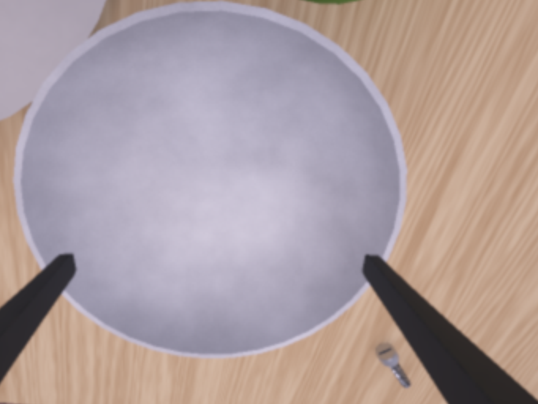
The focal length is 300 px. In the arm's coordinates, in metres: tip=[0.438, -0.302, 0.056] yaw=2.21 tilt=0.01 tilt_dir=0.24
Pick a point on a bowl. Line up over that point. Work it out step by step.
Bowl: pixel (210, 179)
Going straight down, the gripper lands at: (221, 179)
Offset right in the picture: about -0.007 m
Offset up in the picture: about 0.000 m
Picture right, in the arm's axes = (cos(yaw), sin(yaw)) = (cos(2.21), sin(2.21)) = (-0.597, 0.803)
Picture up, in the arm's axes = (-sin(yaw), cos(yaw)) = (-0.803, -0.597)
Move = offset right * picture right + offset up * picture up = -0.007 * (-0.597, 0.803) + 0.000 * (-0.803, -0.597) = (0.004, -0.006) m
Goal = tip + move = (0.438, -0.302) + (0.004, -0.006) = (0.442, -0.308) m
Length of the move = sqrt(0.004^2 + (-0.006)^2) = 0.007 m
Lined up to begin with (within 0.02 m)? 0.007 < 0.02, so yes
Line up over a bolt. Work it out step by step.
Bolt: pixel (392, 359)
Going straight down, the gripper lands at: (221, 179)
Offset right in the picture: about 0.130 m
Offset up in the picture: about -0.140 m
Picture right, in the arm's axes = (cos(yaw), sin(yaw)) = (cos(2.21), sin(2.21)) = (-0.597, 0.803)
Picture up, in the arm's axes = (-sin(yaw), cos(yaw)) = (-0.803, -0.597)
Move = offset right * picture right + offset up * picture up = 0.130 * (-0.597, 0.803) + (-0.140) * (-0.803, -0.597) = (0.035, 0.188) m
Goal = tip + move = (0.438, -0.302) + (0.035, 0.188) = (0.473, -0.114) m
Length of the move = sqrt(0.035^2 + 0.188^2) = 0.191 m
Lined up to begin with (within 0.02 m)? 0.191 >= 0.02, so no
